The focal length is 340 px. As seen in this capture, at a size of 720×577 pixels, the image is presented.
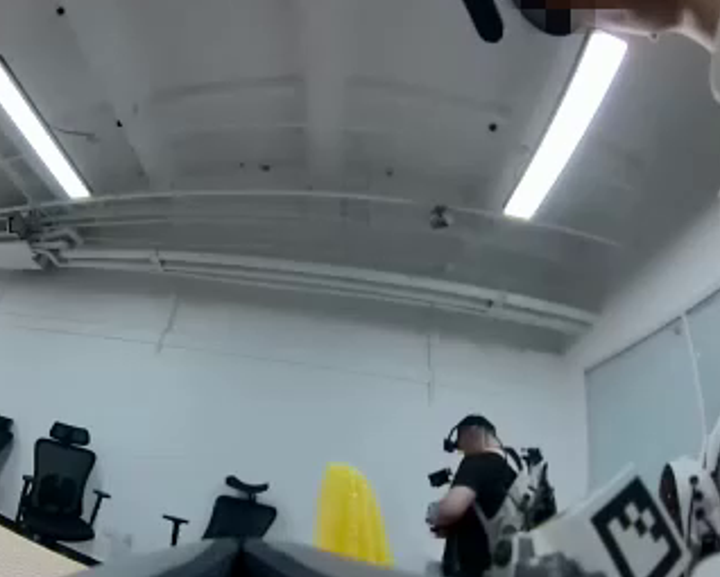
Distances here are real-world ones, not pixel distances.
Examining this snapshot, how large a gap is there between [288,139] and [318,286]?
1285 millimetres

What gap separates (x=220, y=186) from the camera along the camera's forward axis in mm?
3190

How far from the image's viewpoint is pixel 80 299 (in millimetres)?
2840

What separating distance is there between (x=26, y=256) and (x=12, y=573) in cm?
385.1

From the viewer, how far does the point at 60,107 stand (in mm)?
2086

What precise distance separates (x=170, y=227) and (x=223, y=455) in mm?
2464

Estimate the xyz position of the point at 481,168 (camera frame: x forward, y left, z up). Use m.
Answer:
(3.182, -1.088, 1.056)

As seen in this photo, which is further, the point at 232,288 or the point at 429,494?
the point at 232,288

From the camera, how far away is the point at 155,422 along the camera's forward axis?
90.98 inches

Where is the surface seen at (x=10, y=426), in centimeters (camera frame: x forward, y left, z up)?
(190.1, 325.4, -120.9)

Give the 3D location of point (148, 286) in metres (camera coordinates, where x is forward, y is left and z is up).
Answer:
(3.052, 2.115, 0.104)

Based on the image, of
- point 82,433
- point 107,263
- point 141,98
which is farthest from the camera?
point 107,263

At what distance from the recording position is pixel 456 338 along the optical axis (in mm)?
3257

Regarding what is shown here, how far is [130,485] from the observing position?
77.65 inches

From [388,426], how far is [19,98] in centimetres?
345.3

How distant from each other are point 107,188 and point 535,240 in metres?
4.266

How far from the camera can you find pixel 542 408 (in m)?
3.043

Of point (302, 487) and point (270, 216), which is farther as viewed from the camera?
point (270, 216)

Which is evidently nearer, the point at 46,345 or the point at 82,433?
the point at 82,433

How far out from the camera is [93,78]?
6.634 ft

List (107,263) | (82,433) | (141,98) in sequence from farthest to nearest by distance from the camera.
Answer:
(107,263) > (141,98) > (82,433)

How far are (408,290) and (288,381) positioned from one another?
1223mm

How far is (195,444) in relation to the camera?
229.2 centimetres
